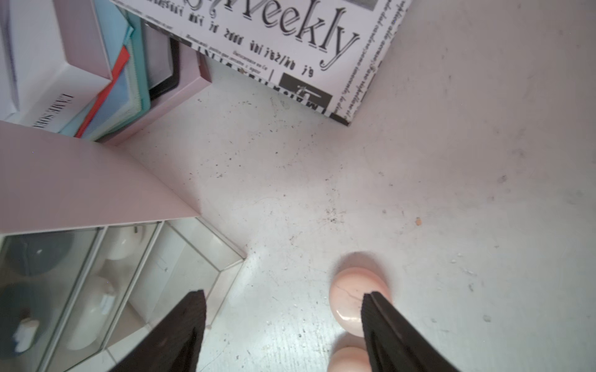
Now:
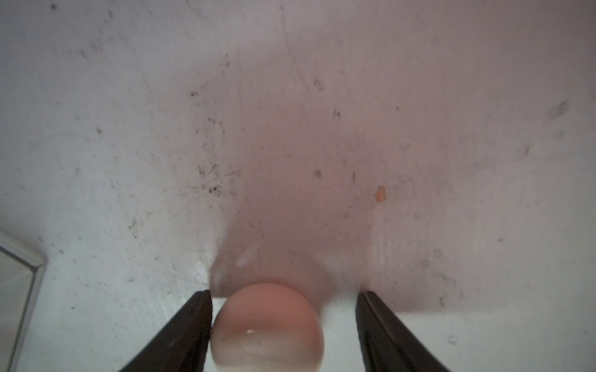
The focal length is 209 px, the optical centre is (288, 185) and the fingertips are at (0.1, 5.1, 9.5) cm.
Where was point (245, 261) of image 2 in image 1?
[347, 258]
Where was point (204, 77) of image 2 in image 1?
[331, 173]
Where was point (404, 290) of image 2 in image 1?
[443, 278]
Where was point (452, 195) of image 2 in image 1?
[458, 221]
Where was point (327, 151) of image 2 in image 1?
[388, 201]
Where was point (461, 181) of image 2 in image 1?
[461, 214]
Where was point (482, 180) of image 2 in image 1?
[473, 213]
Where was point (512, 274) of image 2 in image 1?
[511, 269]
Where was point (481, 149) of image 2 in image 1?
[467, 198]
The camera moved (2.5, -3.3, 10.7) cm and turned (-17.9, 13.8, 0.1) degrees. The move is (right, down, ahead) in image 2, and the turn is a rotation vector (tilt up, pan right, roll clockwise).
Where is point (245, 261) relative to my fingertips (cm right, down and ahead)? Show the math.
Match in image 1: (347, 258)
Lens distortion: small
Without the rotation = (347, 258) rotated by (17.9, -13.8, -0.1) degrees = (293, 188)
Disparity in y = 188 - 261 = -73 px
Pixels from centre = 188 - 185 = 3 px
Depth = (focal length * move down - pixels from centre * move ahead) / disparity = (209 * (-3.3) - 3 * 10.7) / (-73) = (-689.7 - 32.1) / (-73) = -721.8 / (-73) = 9.9 cm
Right of the camera: about -2.0 cm
Down from the camera: about 3.3 cm
From the fingertips = (right, down, depth) - fingertips = (-2.0, 3.3, 9.9) - (0.1, 5.1, 9.5) = (-2.1, -1.8, 0.4) cm
If I closed now, would that point be between the fingertips? maybe
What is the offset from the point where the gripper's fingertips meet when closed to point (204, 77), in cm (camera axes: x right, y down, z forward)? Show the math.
Match in image 1: (331, 173)
Lens distortion: small
Without the rotation = (331, 173) rotated by (17.9, -13.8, -0.1) degrees = (281, 105)
Disparity in x = 281 - 204 = 77 px
Pixels from centre = 281 - 288 = -7 px
Depth = (focal length * move right - pixels from centre * move ahead) / disparity = (209 * 2.5 - (-7) * 10.7) / 77 = (522.5 - (-74.9)) / 77 = 597.4 / 77 = 7.8 cm
Right of the camera: about -3.1 cm
Down from the camera: about -3.8 cm
From the fingertips = (right, down, depth) - fingertips = (-3.1, -3.8, 7.8) - (0.1, 5.1, 9.5) = (-3.2, -8.9, -1.7) cm
If I closed now, would that point be between the fingertips? no
